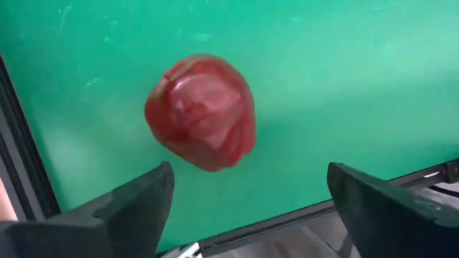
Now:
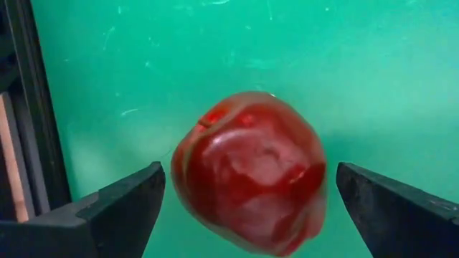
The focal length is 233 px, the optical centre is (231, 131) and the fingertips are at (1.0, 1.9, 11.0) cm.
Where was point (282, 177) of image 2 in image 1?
[224, 104]
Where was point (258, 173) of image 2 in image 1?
[209, 102]
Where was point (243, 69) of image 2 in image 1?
[189, 43]
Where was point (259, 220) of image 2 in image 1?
[213, 134]
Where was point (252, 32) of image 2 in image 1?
[194, 12]
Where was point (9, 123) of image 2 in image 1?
out of view
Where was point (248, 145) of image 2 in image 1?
[200, 84]
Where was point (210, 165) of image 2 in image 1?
[176, 99]
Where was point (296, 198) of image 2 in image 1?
[234, 118]
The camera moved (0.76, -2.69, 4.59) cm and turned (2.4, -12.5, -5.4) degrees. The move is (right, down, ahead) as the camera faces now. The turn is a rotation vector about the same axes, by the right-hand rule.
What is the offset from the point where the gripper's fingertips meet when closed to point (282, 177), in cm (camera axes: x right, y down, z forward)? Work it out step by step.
Same point in image 1: (224, 104)
Lens distortion: small
Corrected for the turn = (224, 104) rotated by (-2.4, 12.5, 5.4) degrees = (277, 115)
Parallax in y = 115 - 177 = -62 px
Pixels from centre = 115 - 131 = -16 px
Depth = (focal length * move down - pixels from centre * move ahead) / parallax = (233 * (-2.69) - (-16) * 4.59) / (-62) = (-626.77 - (-73.44)) / (-62) = -553.33 / (-62) = 8.9 cm
Right of the camera = (x - centre x) * depth / focal length = (282 - 231) * 8.9 / 233 = 1.9 cm
Down from the camera = (y - centre y) * depth / focal length = (177 - 131) * 8.9 / 233 = 1.8 cm
From the fingertips = (right, down, depth) - fingertips = (1.9, 1.8, 8.9) - (1.0, 1.9, 11.0) = (0.9, -0.1, -2.1) cm
Between the fingers? yes
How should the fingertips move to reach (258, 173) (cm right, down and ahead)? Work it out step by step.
Same point in image 1: (209, 102)
Lens distortion: small
Corrected for the turn = (209, 102) rotated by (-2.4, 12.5, 5.4) degrees = (262, 112)
Parallax in y = 112 - 173 = -61 px
Pixels from centre = 112 - 131 = -19 px
Depth = (focal length * move down - pixels from centre * move ahead) / parallax = (233 * (-2.69) - (-19) * 4.59) / (-61) = (-626.77 - (-87.21)) / (-61) = -539.56 / (-61) = 8.8 cm
Right of the camera = (x - centre x) * depth / focal length = (258 - 231) * 8.8 / 233 = 1.0 cm
Down from the camera = (y - centre y) * depth / focal length = (173 - 131) * 8.8 / 233 = 1.6 cm
From the fingertips = (right, down, depth) - fingertips = (1.0, 1.6, 8.8) - (1.0, 1.9, 11.0) = (0.0, -0.3, -2.2) cm
Between the fingers? yes
